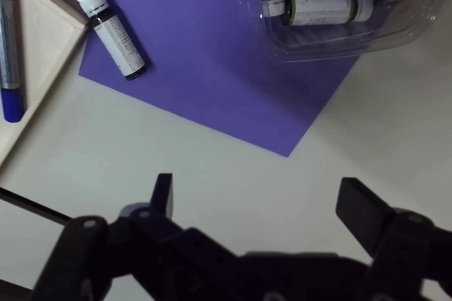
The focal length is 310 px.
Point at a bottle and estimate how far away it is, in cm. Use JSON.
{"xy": [109, 28], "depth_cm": 27.6}
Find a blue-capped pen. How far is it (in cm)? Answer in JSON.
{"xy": [6, 43], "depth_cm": 29.0}
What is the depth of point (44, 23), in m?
0.295
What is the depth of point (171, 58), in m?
0.315
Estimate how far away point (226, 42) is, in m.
0.308
